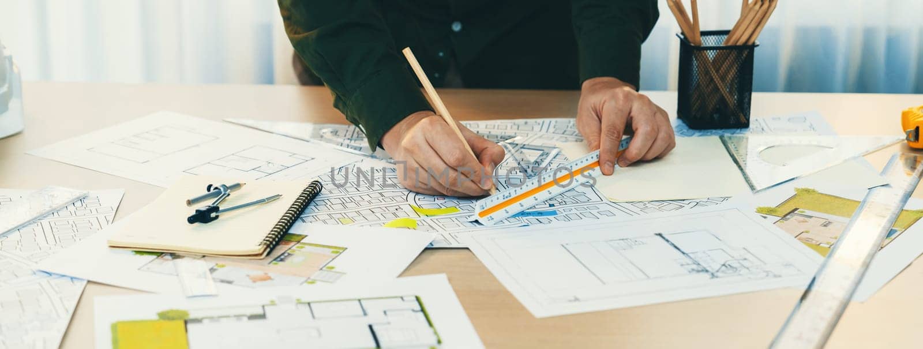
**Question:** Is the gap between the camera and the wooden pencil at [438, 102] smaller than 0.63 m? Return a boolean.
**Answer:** False

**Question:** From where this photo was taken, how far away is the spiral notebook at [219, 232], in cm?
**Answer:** 104.5 cm.

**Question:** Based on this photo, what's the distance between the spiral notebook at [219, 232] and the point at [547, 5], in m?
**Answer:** 0.711 m.

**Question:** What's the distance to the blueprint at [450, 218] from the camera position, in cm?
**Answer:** 111.3 cm.

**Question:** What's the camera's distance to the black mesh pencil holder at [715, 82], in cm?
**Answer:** 137.9 cm.

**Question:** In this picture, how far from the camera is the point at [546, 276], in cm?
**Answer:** 98.4 cm.

